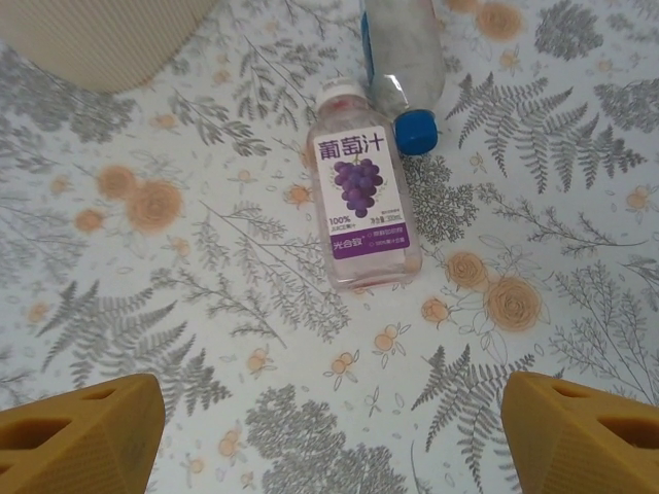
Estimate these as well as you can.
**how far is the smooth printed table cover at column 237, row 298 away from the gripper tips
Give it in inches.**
9.0

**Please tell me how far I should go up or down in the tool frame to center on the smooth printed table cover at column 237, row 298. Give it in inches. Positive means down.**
4.0

